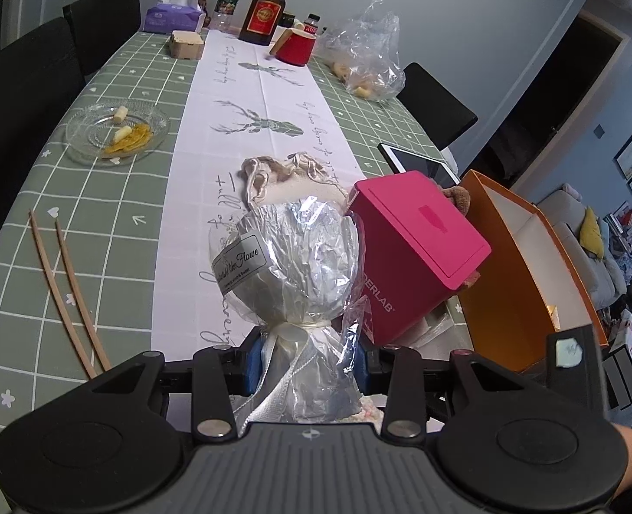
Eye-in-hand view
The point at x=190, y=176 is less than 140 mm from camera, true? Format: JSON
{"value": false}
Please tell me the depth of the pink box at x=417, y=249 as seen from the camera. Answer in mm. Format: JSON
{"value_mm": 235}
distance from the table at x=92, y=210 to the pink box at x=417, y=249 (mm)? Format: JSON
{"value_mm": 304}
Looking at this photo, what's the depth of the point at x=383, y=308 (mm)? Format: JSON
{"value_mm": 274}
Measured from the camera, is the point at x=207, y=358 farther than the table at x=92, y=210? Format: JSON
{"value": false}
